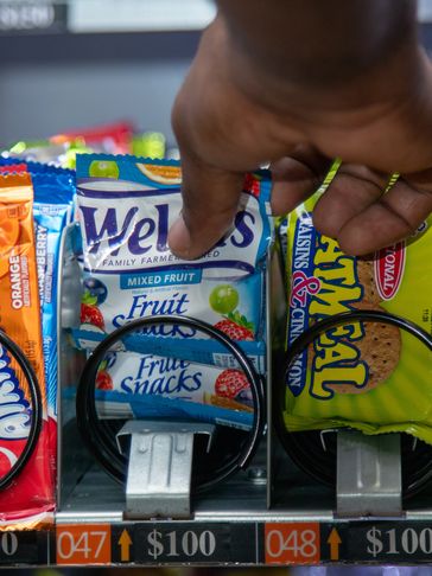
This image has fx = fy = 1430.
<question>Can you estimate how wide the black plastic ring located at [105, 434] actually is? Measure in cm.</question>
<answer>Probably around 7.3 centimetres.</answer>
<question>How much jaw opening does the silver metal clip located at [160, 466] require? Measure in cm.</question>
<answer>I'd put it at 3.0 centimetres.</answer>
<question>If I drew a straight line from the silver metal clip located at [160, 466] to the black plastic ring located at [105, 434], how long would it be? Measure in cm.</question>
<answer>3.8 centimetres or so.</answer>
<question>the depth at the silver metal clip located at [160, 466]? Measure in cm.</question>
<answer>The silver metal clip located at [160, 466] sits about 57.6 centimetres away.</answer>
